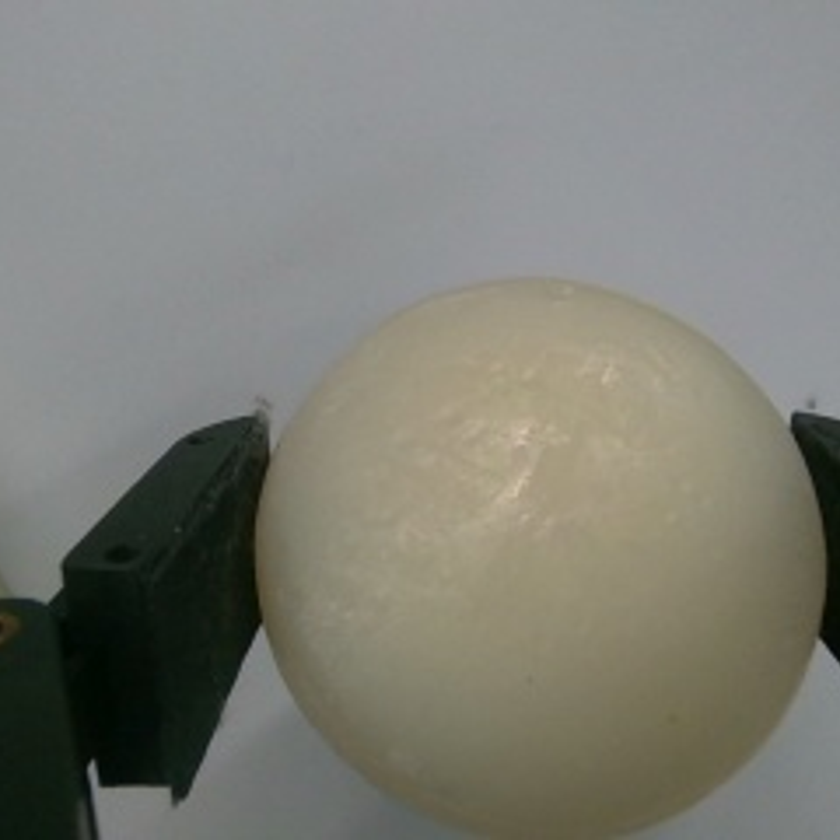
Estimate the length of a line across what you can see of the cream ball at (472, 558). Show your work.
Physical size ~ 6.1 cm
Edges: (260, 558), (824, 558)
Apparent size = 824 - 260 = 564 px
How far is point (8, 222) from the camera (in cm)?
21.8
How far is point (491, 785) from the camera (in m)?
0.07
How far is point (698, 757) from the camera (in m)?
0.07
